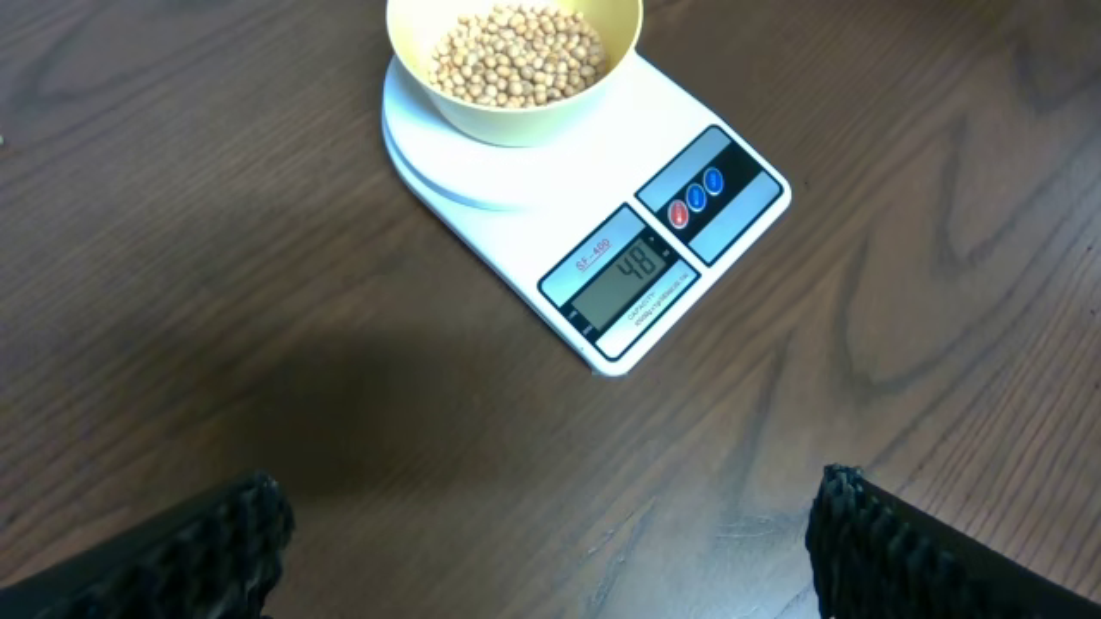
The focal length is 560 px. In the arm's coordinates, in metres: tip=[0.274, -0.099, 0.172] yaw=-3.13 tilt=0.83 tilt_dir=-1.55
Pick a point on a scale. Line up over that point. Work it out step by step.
Scale: pixel (613, 215)
Going straight down, the gripper lands at: (553, 521)
Error right in the picture: about 0.030 m
Error up in the picture: about 0.149 m
Picture right, in the arm's axes = (cos(yaw), sin(yaw)) = (cos(-3.13), sin(-3.13)) = (-1.000, -0.012)
Picture up, in the arm's axes = (-sin(yaw), cos(yaw)) = (0.012, -1.000)
Move = error right * picture right + error up * picture up = 0.030 * (-1.000, -0.012) + 0.149 * (0.012, -1.000) = (-0.028, -0.149) m
Goal = tip + move = (0.274, -0.099) + (-0.028, -0.149) = (0.246, -0.248) m
Distance to move = sqrt((-0.028)^2 + (-0.149)^2) = 0.152 m
Lined up already (within 0.02 m)? 0.152 >= 0.02, so no
